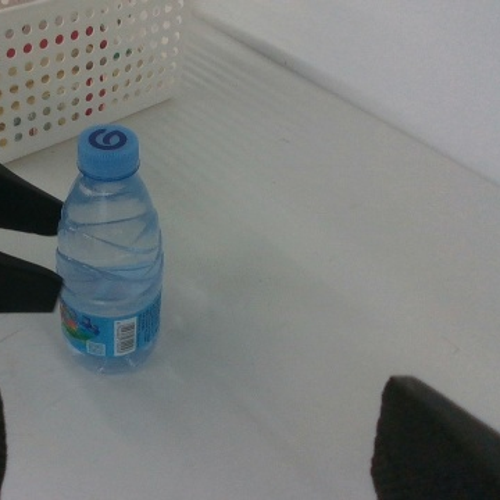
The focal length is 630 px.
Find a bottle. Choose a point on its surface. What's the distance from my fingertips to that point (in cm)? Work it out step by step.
Where the fingertips would meet: at (195, 417), depth ≈ 11.9 cm
Bottle: at (110, 250), depth ≈ 33.1 cm
Forward = object depth − fingertip depth = 33.1 − 11.9 = 21.2 cm
Right of the fingertips ≈ -3.3 cm
Down from the fingertips ≈ -3.1 cm
Total distance = √(forward² + right² + down²) = √(21.2² + (-3.3)² + (-3.1)²) = 21.7 cm
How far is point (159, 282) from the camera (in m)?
0.367
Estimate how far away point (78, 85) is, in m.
0.583
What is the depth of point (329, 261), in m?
0.513
